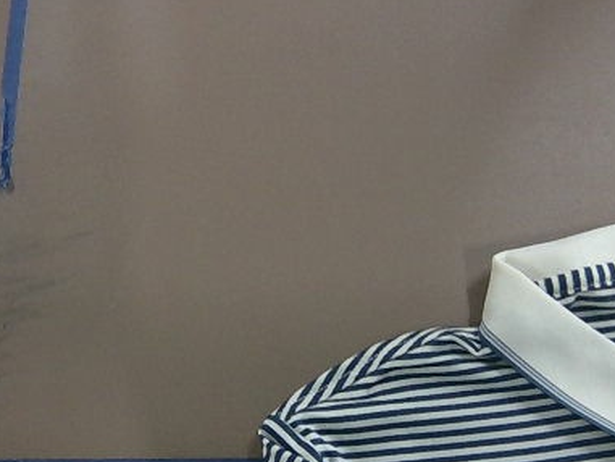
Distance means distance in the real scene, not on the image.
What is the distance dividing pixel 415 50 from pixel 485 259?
125mm

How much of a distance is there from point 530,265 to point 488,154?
2.64 inches

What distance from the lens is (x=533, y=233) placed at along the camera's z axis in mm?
398

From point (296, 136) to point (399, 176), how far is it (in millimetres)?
60

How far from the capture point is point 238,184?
405mm

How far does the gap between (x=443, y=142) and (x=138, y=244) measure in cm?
17.2

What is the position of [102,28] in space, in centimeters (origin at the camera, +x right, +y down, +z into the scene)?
(-11.8, -11.7, 43.8)

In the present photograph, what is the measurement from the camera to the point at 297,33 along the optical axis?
0.436m

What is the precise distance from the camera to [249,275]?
38.8cm

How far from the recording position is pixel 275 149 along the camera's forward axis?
1.349 ft

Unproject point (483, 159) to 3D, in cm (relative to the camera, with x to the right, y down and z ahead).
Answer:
(9.4, -3.8, 41.0)

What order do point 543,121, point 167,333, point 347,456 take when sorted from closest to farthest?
point 347,456 < point 167,333 < point 543,121

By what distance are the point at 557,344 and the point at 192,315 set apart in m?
0.181

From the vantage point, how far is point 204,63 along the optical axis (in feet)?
1.411

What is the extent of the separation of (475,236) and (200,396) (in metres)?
0.164

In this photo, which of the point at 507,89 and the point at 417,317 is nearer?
the point at 417,317

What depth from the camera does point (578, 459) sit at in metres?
0.353

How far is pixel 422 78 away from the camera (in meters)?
0.425

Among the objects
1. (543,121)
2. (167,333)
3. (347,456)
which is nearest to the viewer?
(347,456)

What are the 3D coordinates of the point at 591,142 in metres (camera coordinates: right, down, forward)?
(0.152, -0.047, 0.414)

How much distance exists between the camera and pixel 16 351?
375mm

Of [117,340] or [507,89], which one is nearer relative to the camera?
[117,340]
